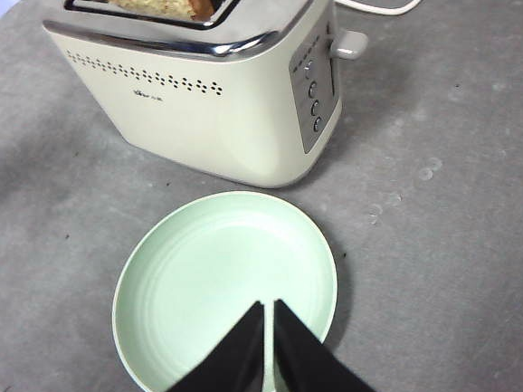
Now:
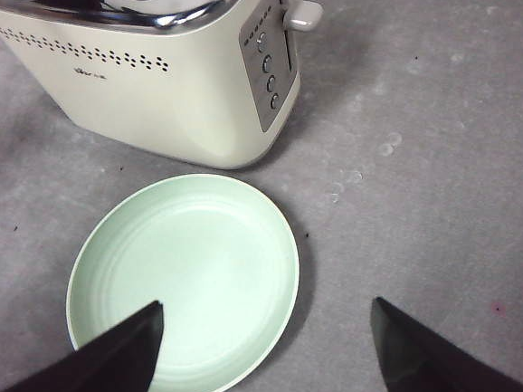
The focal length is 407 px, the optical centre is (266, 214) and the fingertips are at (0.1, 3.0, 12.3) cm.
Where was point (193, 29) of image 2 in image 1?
[247, 57]
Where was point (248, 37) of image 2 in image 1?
[297, 65]
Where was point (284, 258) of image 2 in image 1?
[322, 276]
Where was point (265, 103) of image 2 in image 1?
[309, 126]
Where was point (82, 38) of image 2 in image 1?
[144, 63]
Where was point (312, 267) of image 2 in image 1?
[349, 287]
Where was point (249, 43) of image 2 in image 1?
[297, 71]
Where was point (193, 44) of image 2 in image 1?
[246, 71]
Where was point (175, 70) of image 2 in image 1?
[227, 94]
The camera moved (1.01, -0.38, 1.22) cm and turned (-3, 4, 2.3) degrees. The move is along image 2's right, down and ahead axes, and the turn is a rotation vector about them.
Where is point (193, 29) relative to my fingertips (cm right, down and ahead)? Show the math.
Same point in image 1: (247, 57)
Lens distortion: small
Corrected for the turn = (247, 57) rotated by (3, -4, -2.3) degrees = (211, 32)
Disparity in x = 211 − 193 = 18 px
Pixels from centre = 211 − 266 = -55 px
Depth = (focal length × move right − pixels from centre × move ahead) ÷ disparity = (407 × 1.01 − (-55) × 1.22) ÷ 18 = (411.07 − (-67.1)) ÷ 18 = 478.17 ÷ 18 = 26.6 cm
Right of the camera = (x − centre x) × depth ÷ focal length = (193 − 266) × 26.6 ÷ 407 = -4.8 cm
Down from the camera = (y − centre y) × depth ÷ focal length = (29 − 214) × 26.6 ÷ 407 = -12.1 cm
Offset = (right, down, depth) − fingertips = (-4.8, -12.1, 26.6) − (0.1, 3.0, 12.3) = (-4.9, -15.1, 14.3) cm
If I closed now, would that point be between the fingertips? no
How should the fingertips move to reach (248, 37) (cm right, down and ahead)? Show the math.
Same point in image 1: (297, 65)
Lens distortion: small
Corrected for the turn = (297, 65) rotated by (3, -4, -2.3) degrees = (262, 40)
Disparity in x = 262 − 248 = 14 px
Pixels from centre = 262 − 266 = -4 px
Depth = (focal length × move right − pixels from centre × move ahead) ÷ disparity = (407 × 1.01 − (-4) × 1.22) ÷ 14 = (411.07 − (-4.88)) ÷ 14 = 415.95 ÷ 14 = 29.7 cm
Right of the camera = (x − centre x) × depth ÷ focal length = (248 − 266) × 29.7 ÷ 407 = -1.3 cm
Down from the camera = (y − centre y) × depth ÷ focal length = (37 − 214) × 29.7 ÷ 407 = -12.9 cm
Offset = (right, down, depth) − fingertips = (-1.3, -12.9, 29.7) − (0.1, 3.0, 12.3) = (-1.4, -15.9, 17.4) cm
If I closed now, would that point be between the fingertips? no
